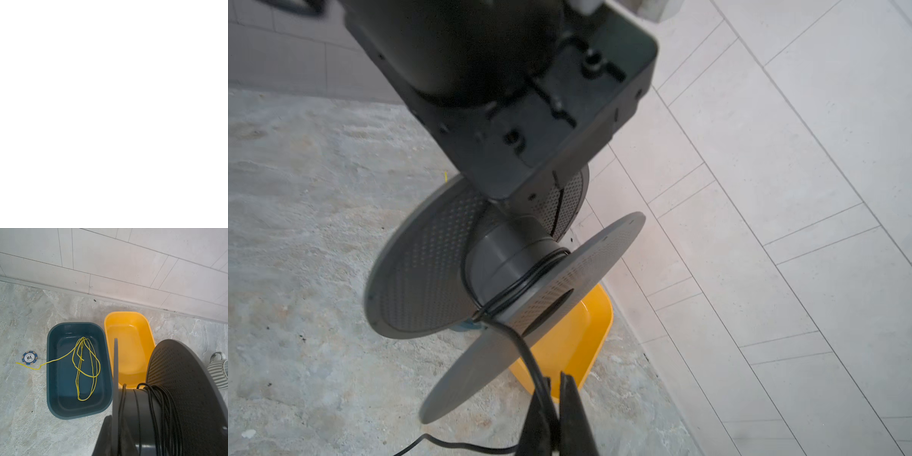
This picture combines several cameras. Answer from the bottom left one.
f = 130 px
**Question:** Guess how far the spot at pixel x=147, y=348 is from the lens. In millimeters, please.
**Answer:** ~456 millimeters

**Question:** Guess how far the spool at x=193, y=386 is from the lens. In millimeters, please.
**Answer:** ~97 millimeters

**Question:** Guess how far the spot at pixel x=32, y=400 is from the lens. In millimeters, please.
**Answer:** ~335 millimeters

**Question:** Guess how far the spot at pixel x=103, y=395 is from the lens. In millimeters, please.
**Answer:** ~377 millimeters

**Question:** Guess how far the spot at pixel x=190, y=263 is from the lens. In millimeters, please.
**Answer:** ~443 millimeters

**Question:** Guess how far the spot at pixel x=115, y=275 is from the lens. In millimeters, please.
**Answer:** ~480 millimeters

